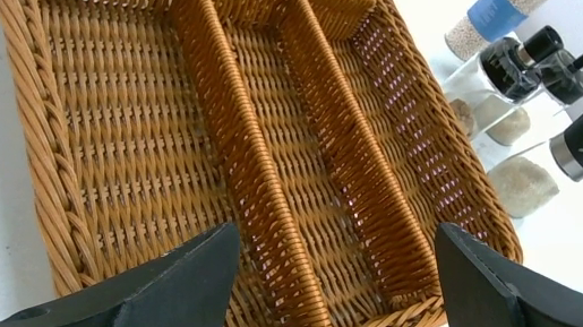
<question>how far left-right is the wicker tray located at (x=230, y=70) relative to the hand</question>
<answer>Left: 6.5 cm</answer>
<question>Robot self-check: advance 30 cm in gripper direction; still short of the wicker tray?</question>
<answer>No</answer>
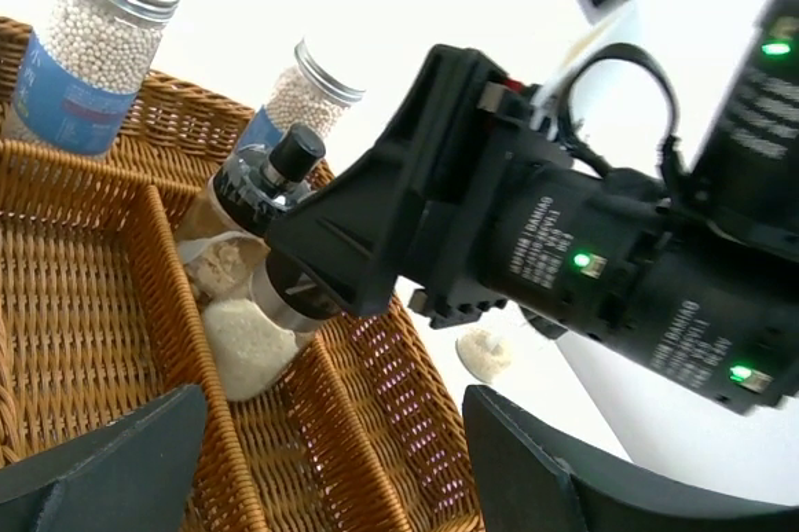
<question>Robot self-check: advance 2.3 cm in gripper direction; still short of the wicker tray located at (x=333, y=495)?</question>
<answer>Yes</answer>
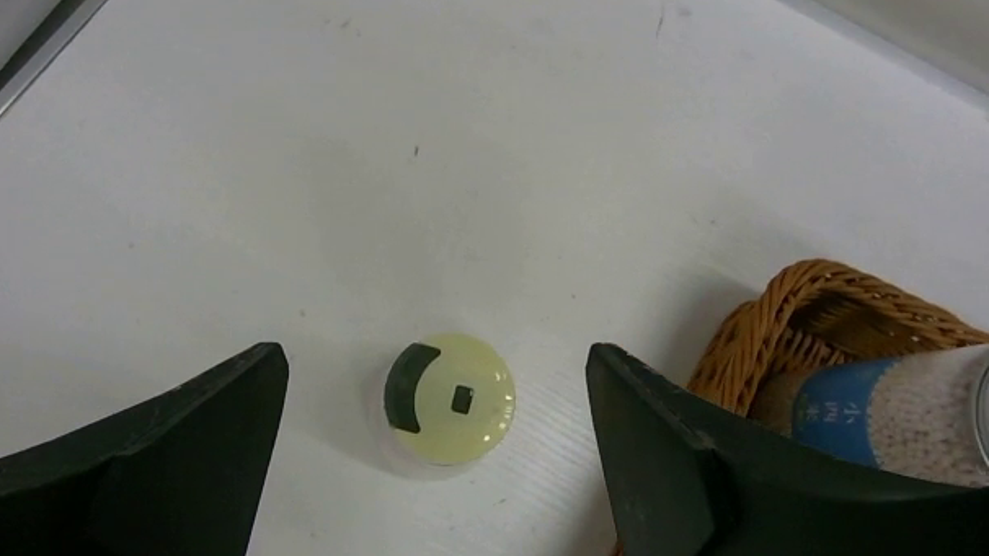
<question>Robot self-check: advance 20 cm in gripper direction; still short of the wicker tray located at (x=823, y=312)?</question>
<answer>No</answer>
